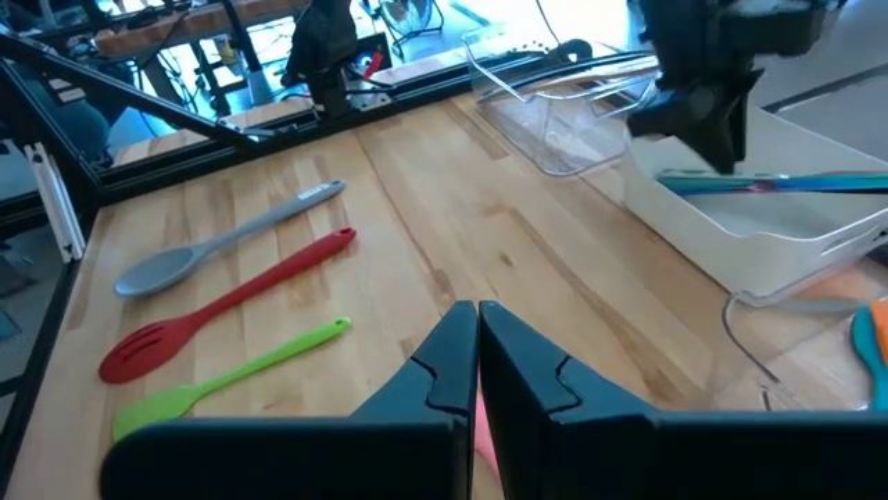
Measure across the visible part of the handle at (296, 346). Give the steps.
Physical span ≈ 14.0 cm
Edges: (198, 393), (350, 321)
Span in pixels = √((350 − 198)² + (393 − 321)²) = 168 px
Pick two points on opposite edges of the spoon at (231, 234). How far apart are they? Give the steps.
Physical span ≈ 27.4 cm
Edges: (117, 292), (340, 180)
Span in pixels = √((340 − 117)² + (292 − 180)²) = 250 px
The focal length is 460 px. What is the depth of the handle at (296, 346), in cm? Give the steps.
Depth = focal length × physical span ÷ span in pixels = 460 × 14.0 ÷ 168 = 38.3 cm
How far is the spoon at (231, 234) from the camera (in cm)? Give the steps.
Depth = focal length × physical span ÷ span in pixels = 460 × 27.4 ÷ 250 = 50.4 cm
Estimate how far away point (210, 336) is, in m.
0.43
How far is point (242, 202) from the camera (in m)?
0.59
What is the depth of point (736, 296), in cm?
38.0
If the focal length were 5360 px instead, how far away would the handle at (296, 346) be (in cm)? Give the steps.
Depth = focal length × physical span ÷ span in pixels = 5360 × 14.0 ÷ 168 = 446.7 cm
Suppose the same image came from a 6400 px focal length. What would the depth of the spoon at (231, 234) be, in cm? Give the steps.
Depth = focal length × physical span ÷ span in pixels = 6400 × 27.4 ÷ 250 = 701.4 cm
